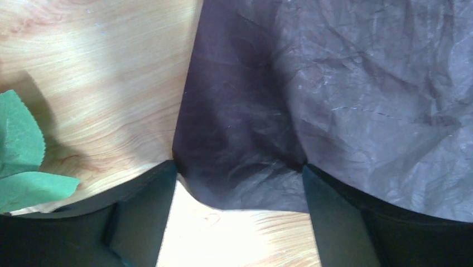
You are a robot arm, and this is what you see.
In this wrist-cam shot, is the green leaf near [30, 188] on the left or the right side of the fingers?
Left.
